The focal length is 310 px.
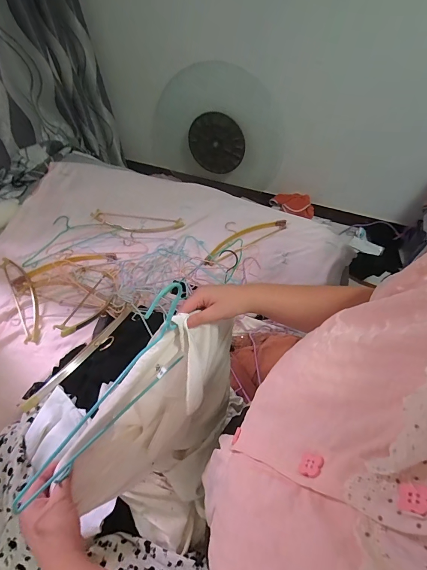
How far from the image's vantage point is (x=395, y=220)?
1646 mm

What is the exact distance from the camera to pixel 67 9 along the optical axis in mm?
1194

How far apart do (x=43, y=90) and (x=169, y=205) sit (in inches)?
29.51

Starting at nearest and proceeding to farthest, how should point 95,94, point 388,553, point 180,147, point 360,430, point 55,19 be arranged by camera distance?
point 388,553 < point 360,430 < point 55,19 < point 95,94 < point 180,147

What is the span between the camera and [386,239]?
160.3cm

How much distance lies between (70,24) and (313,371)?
1.617m

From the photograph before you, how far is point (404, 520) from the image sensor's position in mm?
150

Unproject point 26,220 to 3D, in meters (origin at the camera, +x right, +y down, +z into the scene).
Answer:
(-0.741, -0.254, 1.214)

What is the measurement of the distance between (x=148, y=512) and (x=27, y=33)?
1575mm

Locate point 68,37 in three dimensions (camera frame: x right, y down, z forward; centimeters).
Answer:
(-59.0, -100.5, 124.7)

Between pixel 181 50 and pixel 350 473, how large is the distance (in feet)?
5.231

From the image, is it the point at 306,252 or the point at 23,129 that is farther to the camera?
the point at 23,129

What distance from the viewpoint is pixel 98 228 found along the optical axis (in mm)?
1171

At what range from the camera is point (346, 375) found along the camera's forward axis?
0.748 feet

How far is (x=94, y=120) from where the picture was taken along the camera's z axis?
1.539m

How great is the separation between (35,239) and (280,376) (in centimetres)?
119.9

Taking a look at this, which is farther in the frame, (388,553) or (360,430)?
(360,430)

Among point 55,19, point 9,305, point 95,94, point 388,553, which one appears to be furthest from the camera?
point 95,94

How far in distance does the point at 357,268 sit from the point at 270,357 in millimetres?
995

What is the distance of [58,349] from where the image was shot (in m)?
0.947

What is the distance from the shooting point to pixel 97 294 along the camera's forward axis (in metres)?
0.976

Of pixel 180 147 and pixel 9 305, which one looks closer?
pixel 9 305

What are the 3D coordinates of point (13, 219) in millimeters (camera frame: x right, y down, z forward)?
(-786, -255, 1202)
